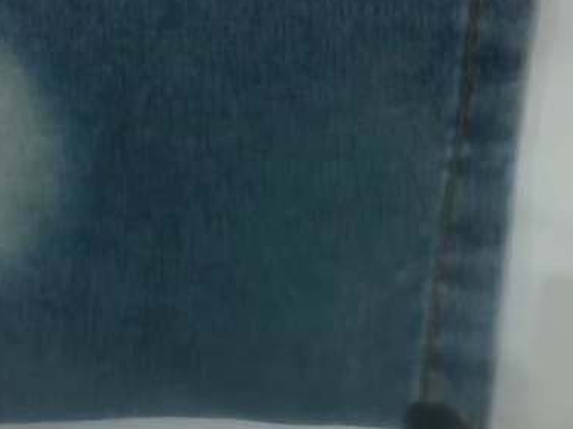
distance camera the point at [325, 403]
Looks like 9 inches.
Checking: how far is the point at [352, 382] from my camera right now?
Depth: 9 inches.
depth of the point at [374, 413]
Close to 9 inches.
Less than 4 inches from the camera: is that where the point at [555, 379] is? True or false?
false
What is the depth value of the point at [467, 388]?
It's roughly 9 inches from the lens.
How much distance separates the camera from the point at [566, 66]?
Looks like 8 inches.
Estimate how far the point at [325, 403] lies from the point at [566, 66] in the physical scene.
roughly 4 inches
